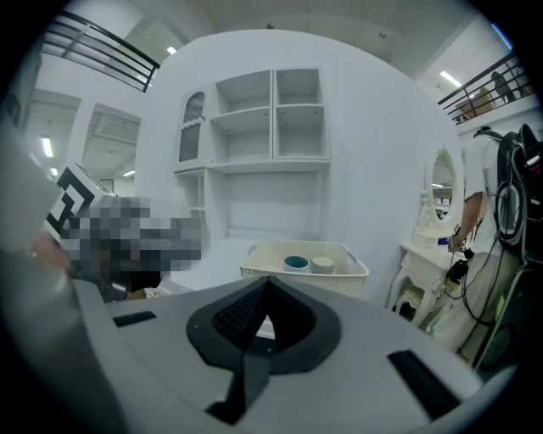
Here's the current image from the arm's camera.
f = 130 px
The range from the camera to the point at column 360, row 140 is 0.652 metres.
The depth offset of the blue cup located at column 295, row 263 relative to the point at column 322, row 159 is -0.158 metres.
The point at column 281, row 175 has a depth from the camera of 0.863 metres.
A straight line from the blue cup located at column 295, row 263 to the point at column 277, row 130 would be 0.656 metres long.
